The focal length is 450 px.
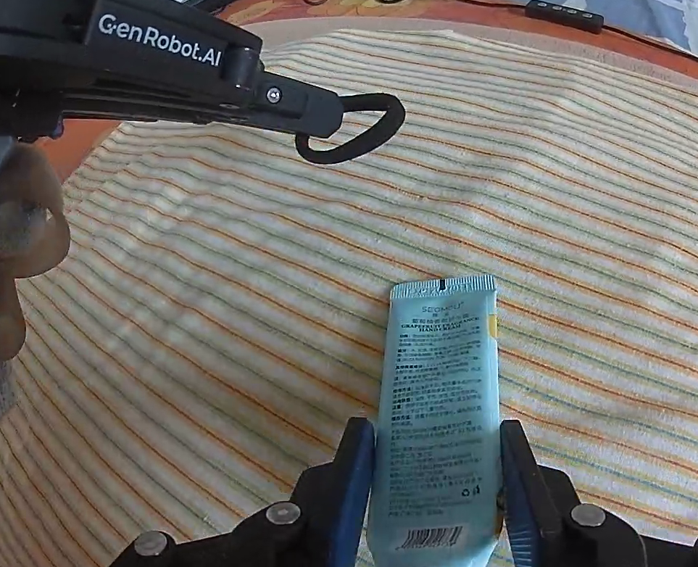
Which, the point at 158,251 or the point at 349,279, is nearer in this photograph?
the point at 349,279

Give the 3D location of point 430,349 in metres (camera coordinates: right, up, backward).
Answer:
(0.023, -0.019, -0.126)

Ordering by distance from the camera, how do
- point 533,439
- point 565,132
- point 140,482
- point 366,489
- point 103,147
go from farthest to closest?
point 103,147 > point 565,132 > point 140,482 > point 533,439 > point 366,489

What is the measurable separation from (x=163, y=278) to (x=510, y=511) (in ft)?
0.552

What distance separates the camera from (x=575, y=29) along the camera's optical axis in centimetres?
29.5

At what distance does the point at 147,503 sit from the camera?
0.134 metres

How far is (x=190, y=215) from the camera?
21.0 centimetres

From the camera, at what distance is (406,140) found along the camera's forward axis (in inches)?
8.09

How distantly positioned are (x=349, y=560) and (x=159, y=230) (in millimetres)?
185

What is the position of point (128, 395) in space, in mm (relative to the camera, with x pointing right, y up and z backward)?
(-91, -43, -161)

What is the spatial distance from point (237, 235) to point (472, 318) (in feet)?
0.366

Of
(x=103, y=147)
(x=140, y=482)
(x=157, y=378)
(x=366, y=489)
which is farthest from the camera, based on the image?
(x=103, y=147)

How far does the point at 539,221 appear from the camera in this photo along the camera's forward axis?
0.162 m

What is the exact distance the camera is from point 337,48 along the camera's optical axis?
0.270 m

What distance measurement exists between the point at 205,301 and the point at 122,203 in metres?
0.109

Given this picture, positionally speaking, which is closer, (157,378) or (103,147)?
(157,378)

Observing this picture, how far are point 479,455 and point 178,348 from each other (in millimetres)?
122

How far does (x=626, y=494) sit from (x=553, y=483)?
52 millimetres

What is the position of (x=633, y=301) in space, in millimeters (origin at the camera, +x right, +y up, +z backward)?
(100, -5, -135)

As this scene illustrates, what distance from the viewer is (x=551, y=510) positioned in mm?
68

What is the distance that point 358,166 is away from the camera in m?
0.202

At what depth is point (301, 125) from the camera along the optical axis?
0.146m

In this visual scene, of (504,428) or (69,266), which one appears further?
(69,266)
